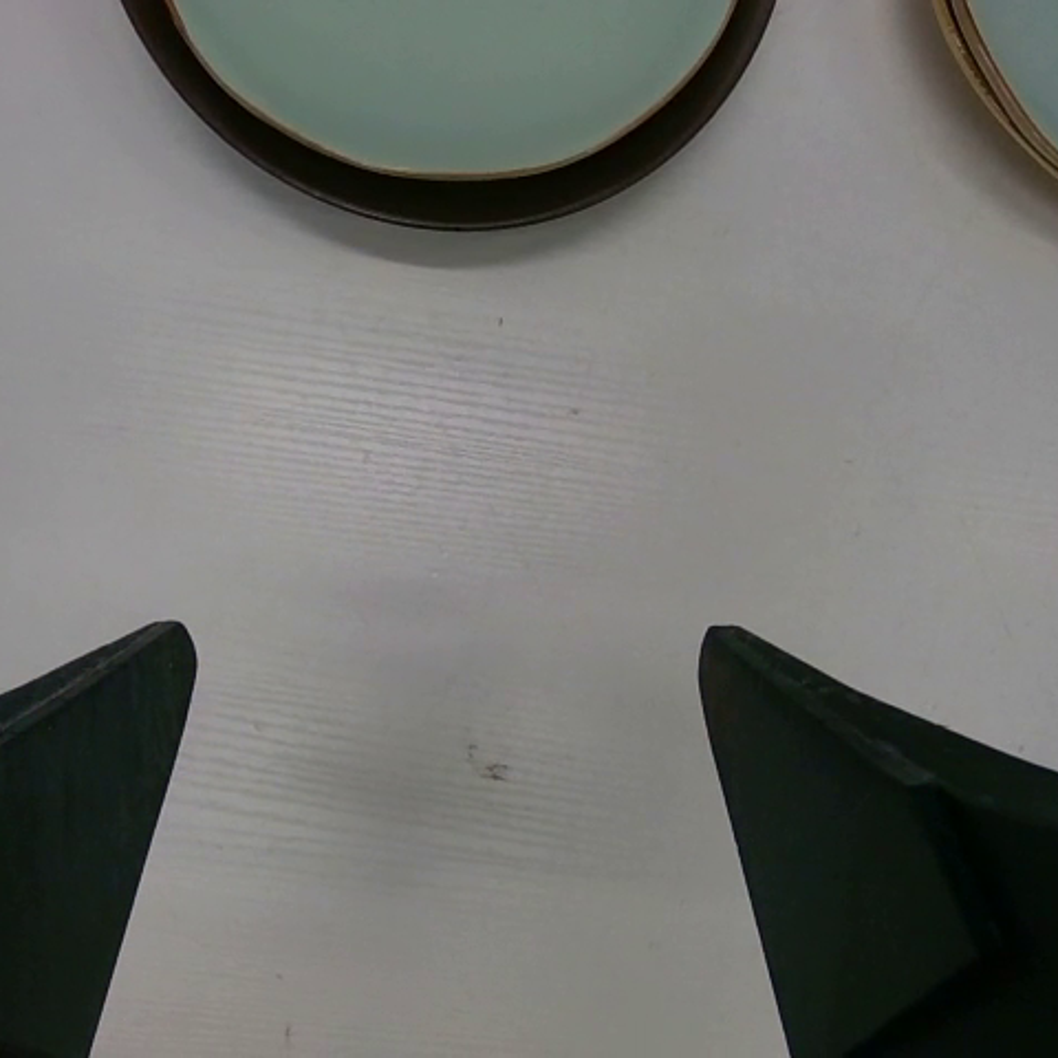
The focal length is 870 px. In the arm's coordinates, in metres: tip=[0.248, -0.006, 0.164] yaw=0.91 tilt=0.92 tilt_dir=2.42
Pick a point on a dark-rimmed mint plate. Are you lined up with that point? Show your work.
Dark-rimmed mint plate: pixel (444, 203)
Spot straight below the gripper: (425, 605)
Gap right in the picture ≈ 0.003 m
Gap up in the picture ≈ 0.128 m
Picture right, in the arm's axes = (cos(yaw), sin(yaw)) = (cos(0.91), sin(0.91)) = (0.614, 0.790)
Picture up, in the arm's axes = (-sin(yaw), cos(yaw)) = (-0.790, 0.614)
Move = gap right * picture right + gap up * picture up = 0.003 * (0.614, 0.790) + 0.128 * (-0.790, 0.614) = (-0.099, 0.081) m
Goal = tip + move = (0.248, -0.006) + (-0.099, 0.081) = (0.149, 0.075) m
Distance to move = sqrt((-0.099)^2 + 0.081^2) = 0.128 m
Lined up (within 0.02 m)? 0.128 >= 0.02, so no
